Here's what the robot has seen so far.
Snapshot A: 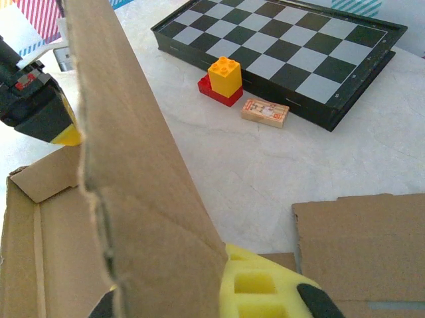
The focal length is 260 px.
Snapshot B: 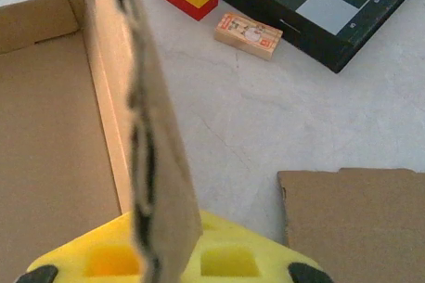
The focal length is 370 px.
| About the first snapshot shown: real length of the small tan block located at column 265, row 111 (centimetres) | 6.0 |
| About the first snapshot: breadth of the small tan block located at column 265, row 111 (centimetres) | 3.2 |
